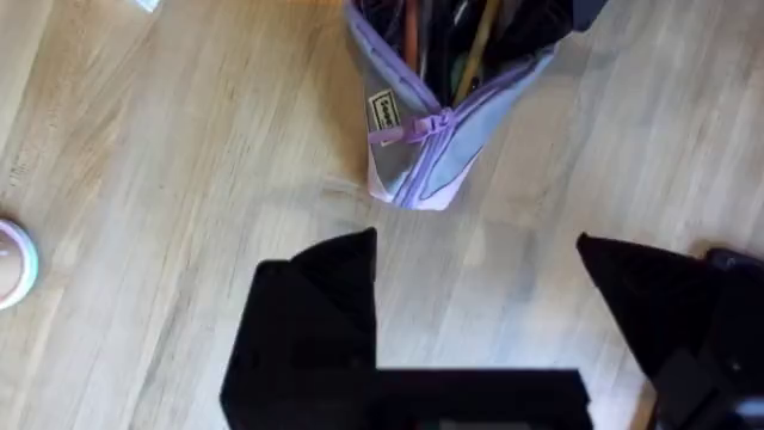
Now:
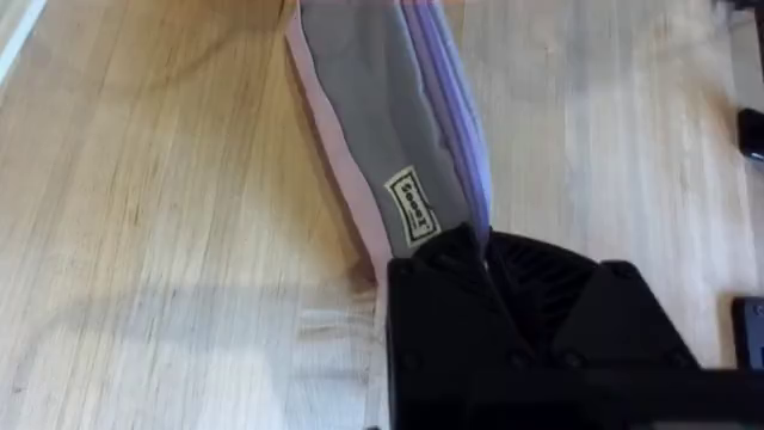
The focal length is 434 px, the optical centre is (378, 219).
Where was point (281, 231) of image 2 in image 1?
[322, 118]
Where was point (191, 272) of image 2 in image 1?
[260, 137]
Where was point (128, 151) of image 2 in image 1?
[231, 47]
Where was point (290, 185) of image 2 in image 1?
[334, 86]
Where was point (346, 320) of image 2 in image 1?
[355, 189]
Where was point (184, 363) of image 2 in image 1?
[249, 192]
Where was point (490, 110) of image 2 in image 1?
hidden
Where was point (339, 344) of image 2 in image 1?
[348, 204]
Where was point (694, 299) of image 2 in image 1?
[666, 238]
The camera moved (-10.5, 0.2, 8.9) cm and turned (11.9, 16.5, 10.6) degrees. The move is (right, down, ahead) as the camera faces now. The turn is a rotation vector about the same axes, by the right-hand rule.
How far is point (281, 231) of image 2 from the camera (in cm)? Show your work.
Same point in image 1: (322, 118)
Lens distortion: small
Corrected for the turn = (322, 118) rotated by (-11.9, -16.5, -10.6) degrees = (179, 230)
Shift in x = 179 - 281 = -102 px
Pixels from centre = 179 - 378 = -199 px
Depth = (focal length * move right - pixels from centre * move ahead) / shift = (434 * (-10.5) - (-199) * 8.9) / (-102) = (-4557 - (-1771.1)) / (-102) = -2785.9 / (-102) = 27.3 cm
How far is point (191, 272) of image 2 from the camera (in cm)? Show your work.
Same point in image 1: (260, 137)
Lens distortion: small
Corrected for the turn = (260, 137) rotated by (-11.9, -16.5, -10.6) degrees = (106, 262)
Shift in x = 106 - 191 = -85 px
Pixels from centre = 106 - 378 = -272 px
Depth = (focal length * move right - pixels from centre * move ahead) / shift = (434 * (-10.5) - (-272) * 8.9) / (-85) = (-4557 - (-2420.8)) / (-85) = -2136.2 / (-85) = 25.1 cm
